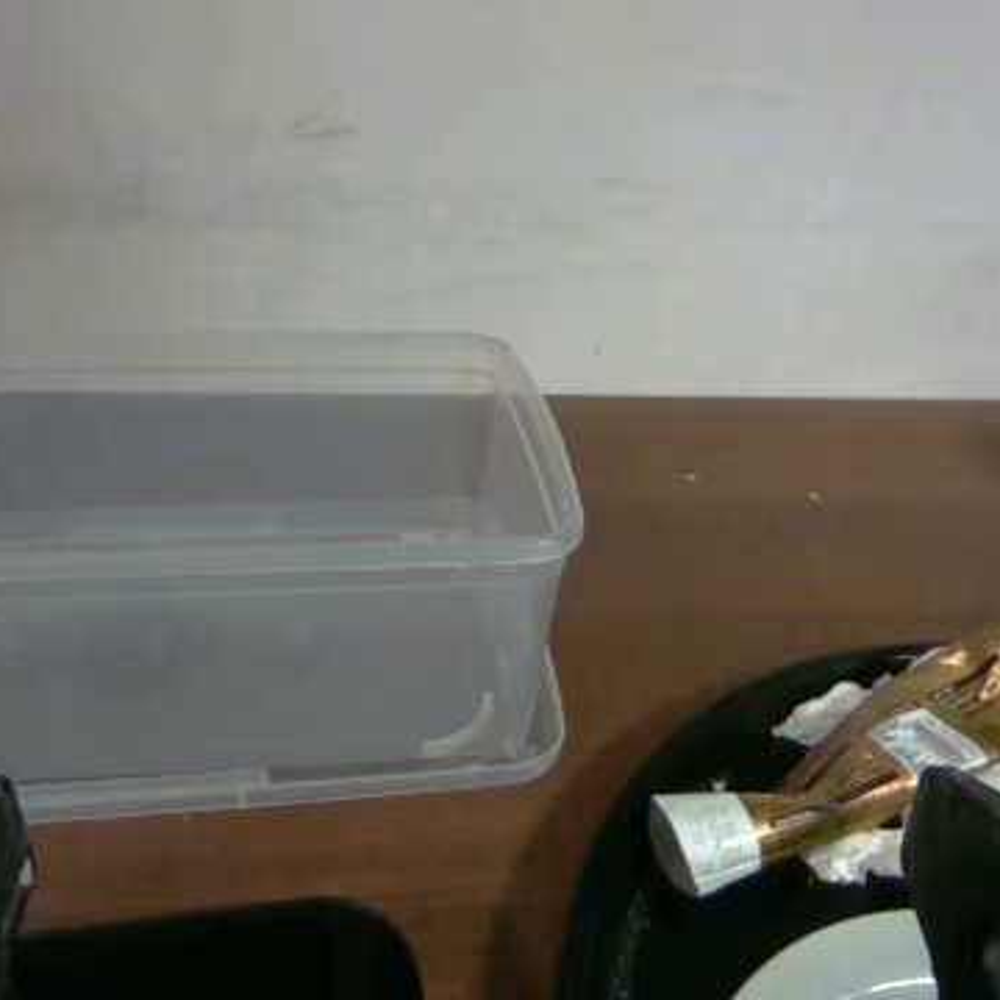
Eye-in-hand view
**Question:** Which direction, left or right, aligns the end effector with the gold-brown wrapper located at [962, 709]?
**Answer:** right

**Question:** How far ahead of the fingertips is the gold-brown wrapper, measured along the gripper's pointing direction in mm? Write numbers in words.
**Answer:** one hundred seventy millimetres

